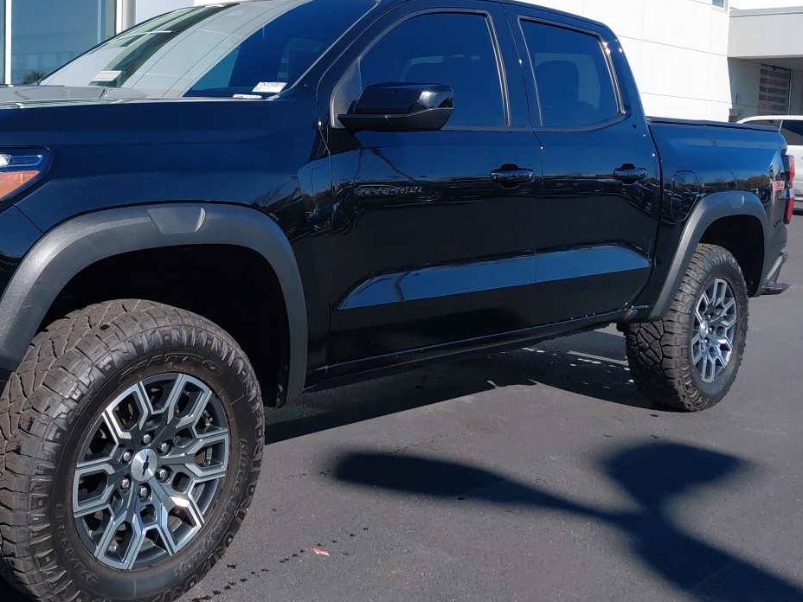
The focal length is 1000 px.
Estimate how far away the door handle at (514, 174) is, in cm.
359.8
